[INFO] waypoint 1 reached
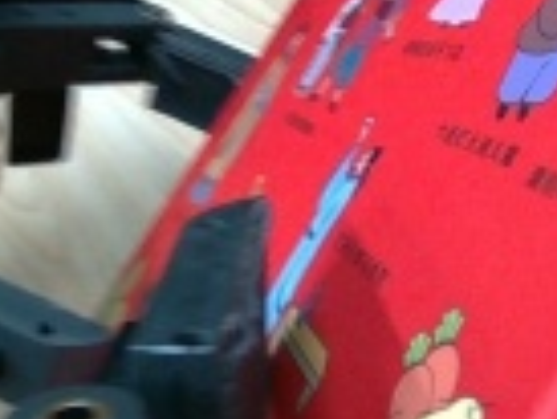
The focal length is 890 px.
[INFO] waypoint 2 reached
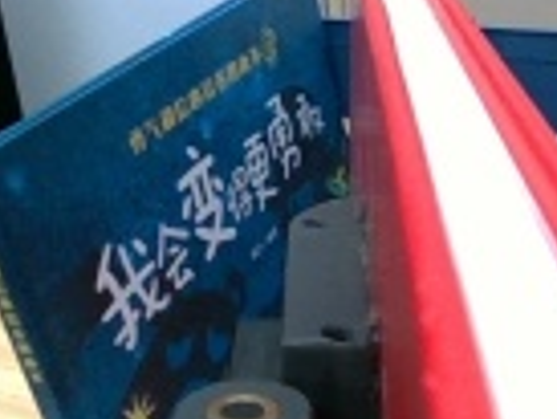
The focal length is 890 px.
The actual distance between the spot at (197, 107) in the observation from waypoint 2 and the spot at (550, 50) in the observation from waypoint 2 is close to 0.153 m.
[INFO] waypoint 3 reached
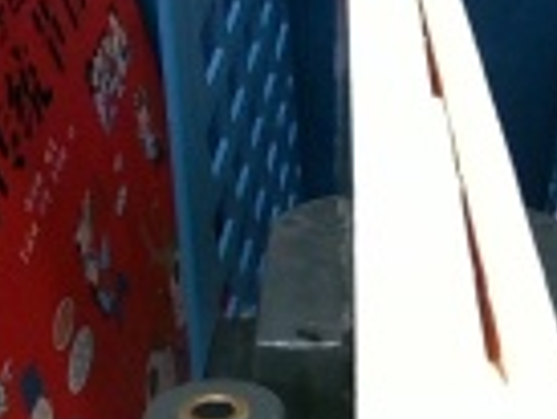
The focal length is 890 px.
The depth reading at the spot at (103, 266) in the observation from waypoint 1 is 0.297 m.
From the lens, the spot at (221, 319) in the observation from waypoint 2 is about 0.323 m away.
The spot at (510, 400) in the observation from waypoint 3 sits 0.068 m from the camera.
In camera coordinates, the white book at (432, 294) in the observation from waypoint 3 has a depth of 0.077 m.
